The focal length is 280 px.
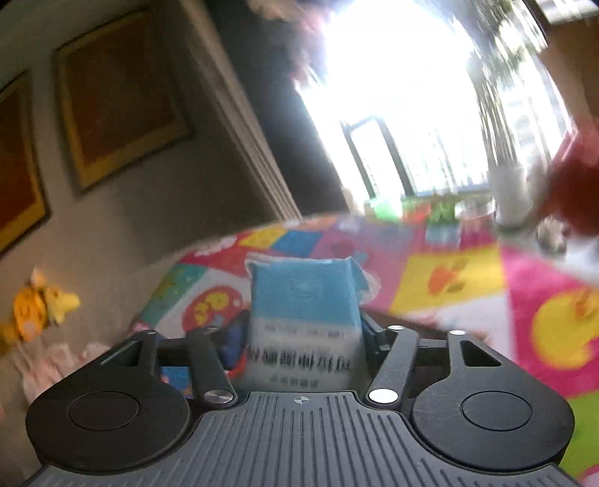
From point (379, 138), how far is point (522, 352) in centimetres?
294.7

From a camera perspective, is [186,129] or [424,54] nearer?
[186,129]

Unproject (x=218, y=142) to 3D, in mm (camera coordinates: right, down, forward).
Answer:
(-391, -497, 1219)

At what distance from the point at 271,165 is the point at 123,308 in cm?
87.5

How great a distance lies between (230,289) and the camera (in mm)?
546

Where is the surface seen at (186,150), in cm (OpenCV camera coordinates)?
(-58.8, -49.6, 129.0)

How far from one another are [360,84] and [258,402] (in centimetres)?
307.2

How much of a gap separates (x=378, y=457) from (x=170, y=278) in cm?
66.7

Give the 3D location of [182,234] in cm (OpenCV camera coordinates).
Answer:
(-59.0, -6.5, 130.2)

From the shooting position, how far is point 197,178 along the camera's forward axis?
1320 mm

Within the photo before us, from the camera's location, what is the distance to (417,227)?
632 mm

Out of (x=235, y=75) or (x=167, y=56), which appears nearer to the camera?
(x=235, y=75)

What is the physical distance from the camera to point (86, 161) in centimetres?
109.1

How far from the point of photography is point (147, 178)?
1.231m

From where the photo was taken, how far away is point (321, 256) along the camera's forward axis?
0.585 metres

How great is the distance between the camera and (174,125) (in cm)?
124.8

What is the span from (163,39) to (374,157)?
8.250 feet

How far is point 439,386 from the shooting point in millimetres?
61

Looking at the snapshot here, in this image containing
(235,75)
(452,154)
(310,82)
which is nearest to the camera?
(235,75)

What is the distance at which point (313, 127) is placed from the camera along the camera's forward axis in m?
1.231

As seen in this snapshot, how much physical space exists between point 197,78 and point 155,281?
0.905m

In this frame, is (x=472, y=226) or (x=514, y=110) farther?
(x=514, y=110)

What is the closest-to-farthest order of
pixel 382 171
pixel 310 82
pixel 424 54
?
1. pixel 424 54
2. pixel 310 82
3. pixel 382 171
